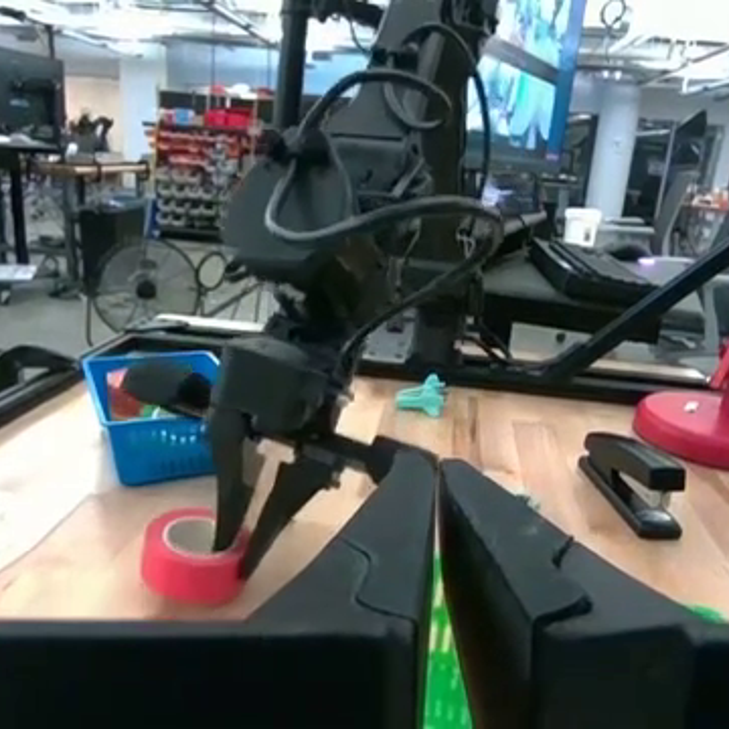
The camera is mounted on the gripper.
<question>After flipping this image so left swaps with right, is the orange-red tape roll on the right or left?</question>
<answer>right</answer>
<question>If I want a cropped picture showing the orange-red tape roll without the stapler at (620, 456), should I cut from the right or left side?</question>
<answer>right</answer>
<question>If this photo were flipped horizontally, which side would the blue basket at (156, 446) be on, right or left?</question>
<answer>right</answer>
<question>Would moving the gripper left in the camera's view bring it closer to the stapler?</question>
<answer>no</answer>
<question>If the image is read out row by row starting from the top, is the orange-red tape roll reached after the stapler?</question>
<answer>yes</answer>
